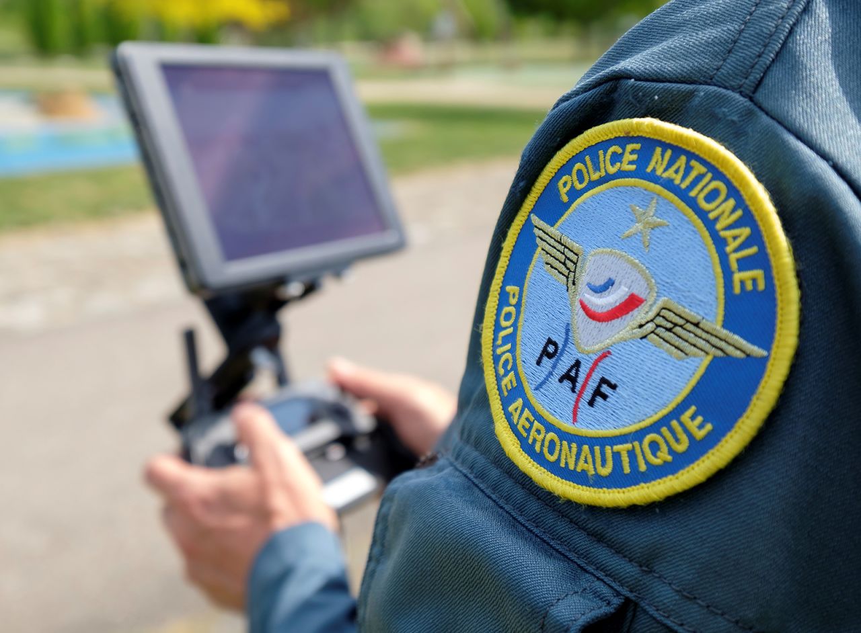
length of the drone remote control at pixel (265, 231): 10 inches.
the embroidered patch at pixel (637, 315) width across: 4 inches.
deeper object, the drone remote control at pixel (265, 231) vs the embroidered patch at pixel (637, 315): The drone remote control.
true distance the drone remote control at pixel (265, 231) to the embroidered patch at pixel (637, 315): 14 inches.
